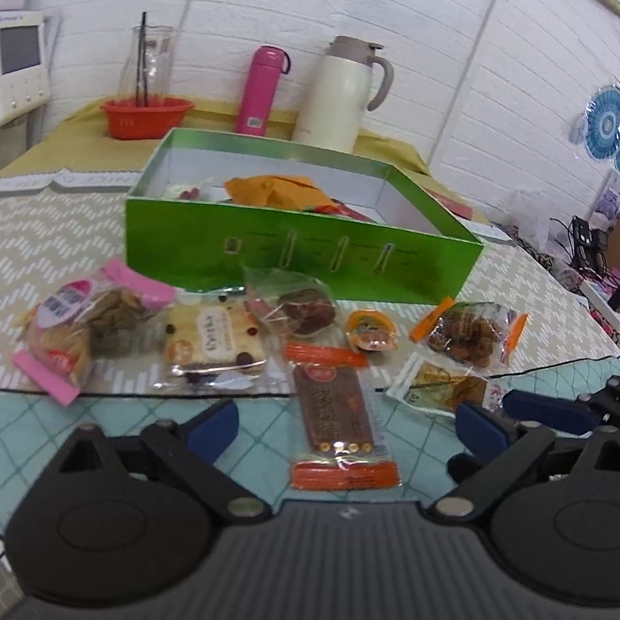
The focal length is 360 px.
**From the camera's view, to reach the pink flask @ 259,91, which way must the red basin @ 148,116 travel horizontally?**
right

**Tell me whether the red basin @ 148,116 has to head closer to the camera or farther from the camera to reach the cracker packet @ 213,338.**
closer

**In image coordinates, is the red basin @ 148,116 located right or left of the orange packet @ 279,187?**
left

